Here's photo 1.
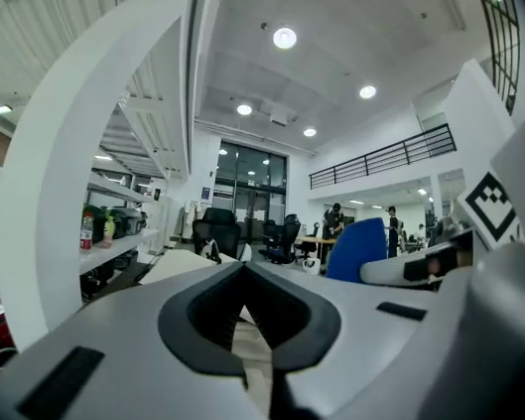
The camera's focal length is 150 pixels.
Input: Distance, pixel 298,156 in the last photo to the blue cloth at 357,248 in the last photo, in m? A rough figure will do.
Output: 7.7
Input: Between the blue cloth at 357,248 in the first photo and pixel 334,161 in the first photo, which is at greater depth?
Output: pixel 334,161 in the first photo
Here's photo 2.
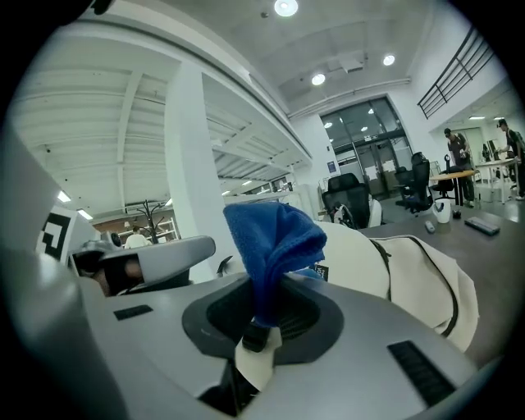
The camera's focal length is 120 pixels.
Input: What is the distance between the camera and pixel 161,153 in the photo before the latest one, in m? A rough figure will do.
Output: 3.3
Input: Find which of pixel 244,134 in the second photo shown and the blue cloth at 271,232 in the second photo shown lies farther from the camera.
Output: pixel 244,134 in the second photo shown
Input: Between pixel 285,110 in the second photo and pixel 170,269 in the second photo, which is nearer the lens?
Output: pixel 170,269 in the second photo
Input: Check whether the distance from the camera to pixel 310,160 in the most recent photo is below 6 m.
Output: yes
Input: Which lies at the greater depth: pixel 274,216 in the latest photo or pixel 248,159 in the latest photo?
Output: pixel 248,159 in the latest photo
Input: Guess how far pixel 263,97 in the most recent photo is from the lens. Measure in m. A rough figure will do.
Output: 1.5
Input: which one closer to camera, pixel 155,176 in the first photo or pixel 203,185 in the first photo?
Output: pixel 155,176 in the first photo
